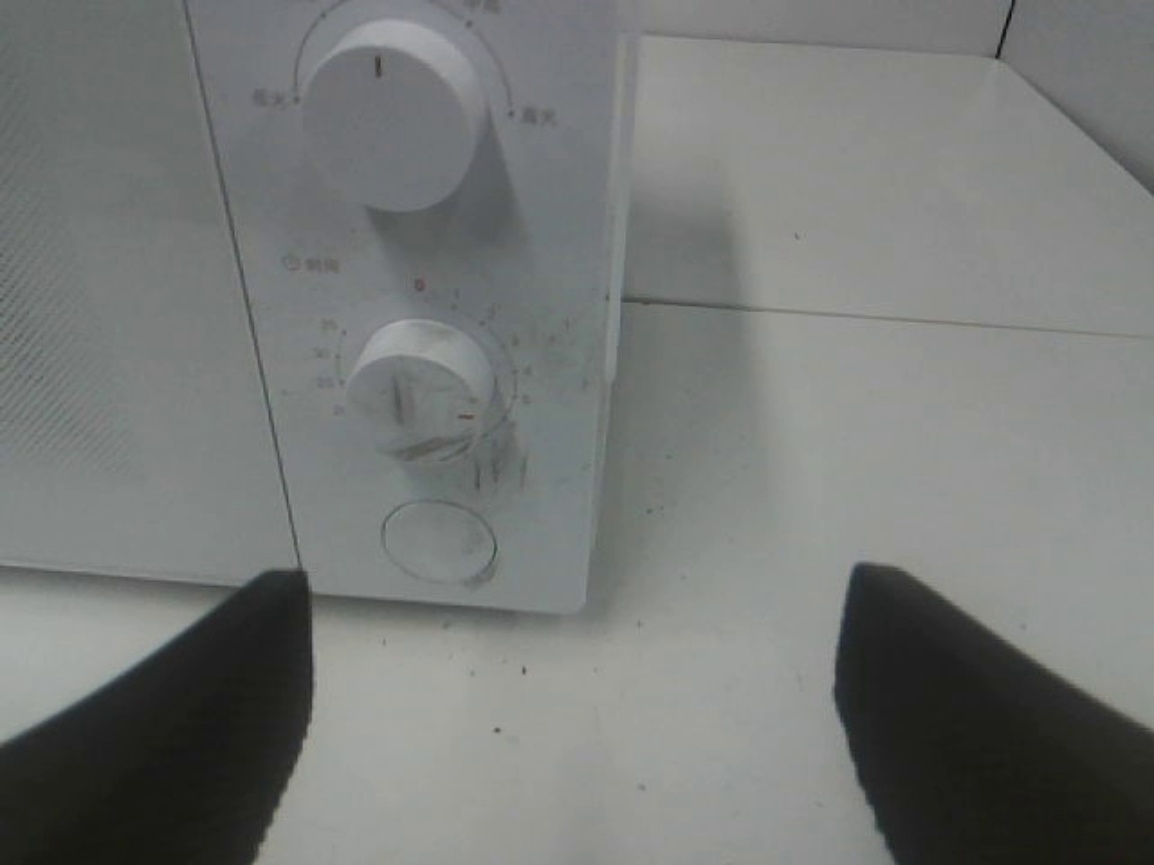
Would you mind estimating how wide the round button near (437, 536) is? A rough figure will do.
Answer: 4 centimeters
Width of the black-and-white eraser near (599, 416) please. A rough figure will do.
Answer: Not visible
